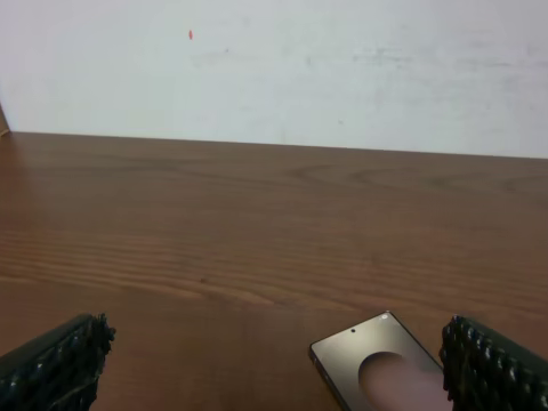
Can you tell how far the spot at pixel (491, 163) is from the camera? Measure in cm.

Close to 56.4 centimetres.

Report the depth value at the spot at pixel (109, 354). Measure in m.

Somewhere near 0.276 metres.

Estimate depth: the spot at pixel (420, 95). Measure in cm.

The camera is 55.5 centimetres from the spot at pixel (420, 95).

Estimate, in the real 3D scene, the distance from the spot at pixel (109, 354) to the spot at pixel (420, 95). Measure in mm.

Best guess: 523 millimetres.

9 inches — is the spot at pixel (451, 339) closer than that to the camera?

yep

